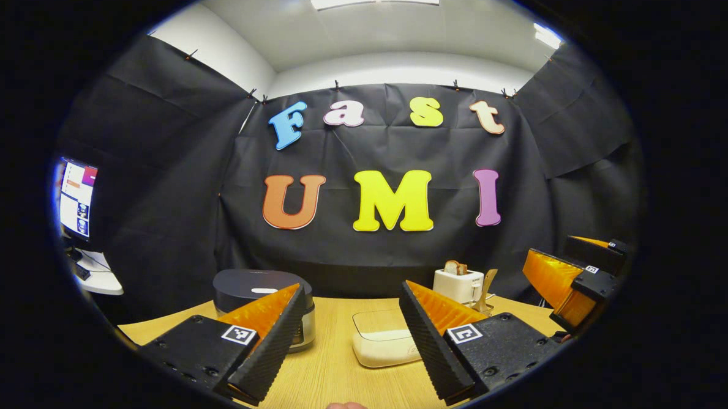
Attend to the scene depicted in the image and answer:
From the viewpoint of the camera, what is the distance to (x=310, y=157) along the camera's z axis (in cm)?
92.1

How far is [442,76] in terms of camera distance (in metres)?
1.295

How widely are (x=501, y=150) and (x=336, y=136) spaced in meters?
0.852

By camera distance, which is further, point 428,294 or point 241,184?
point 241,184

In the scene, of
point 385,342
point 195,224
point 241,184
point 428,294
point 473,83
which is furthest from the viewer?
point 473,83

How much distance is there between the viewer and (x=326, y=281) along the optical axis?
756mm

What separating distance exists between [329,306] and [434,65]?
88.48 inches

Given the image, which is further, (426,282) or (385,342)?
(426,282)

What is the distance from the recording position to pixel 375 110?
936 mm

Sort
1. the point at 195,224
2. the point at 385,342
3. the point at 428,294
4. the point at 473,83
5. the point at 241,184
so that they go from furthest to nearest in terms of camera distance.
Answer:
the point at 473,83 → the point at 241,184 → the point at 195,224 → the point at 385,342 → the point at 428,294

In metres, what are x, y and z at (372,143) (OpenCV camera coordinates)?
(0.042, -0.325, 0.876)

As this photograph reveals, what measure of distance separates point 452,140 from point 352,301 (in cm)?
93.5

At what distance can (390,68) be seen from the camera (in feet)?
4.604

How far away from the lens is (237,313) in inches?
3.22

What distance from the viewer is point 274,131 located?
0.995m

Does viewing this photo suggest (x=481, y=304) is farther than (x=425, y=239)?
No

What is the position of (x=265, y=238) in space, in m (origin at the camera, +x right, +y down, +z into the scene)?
(-0.448, 0.176, 0.803)

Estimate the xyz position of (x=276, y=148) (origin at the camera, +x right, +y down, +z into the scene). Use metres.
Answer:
(-0.480, -0.350, 0.964)

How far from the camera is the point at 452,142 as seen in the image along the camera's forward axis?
835 mm

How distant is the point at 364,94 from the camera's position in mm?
972

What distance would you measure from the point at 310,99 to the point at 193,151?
767 millimetres

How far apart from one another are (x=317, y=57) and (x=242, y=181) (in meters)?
1.776

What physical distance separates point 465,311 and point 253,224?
941mm
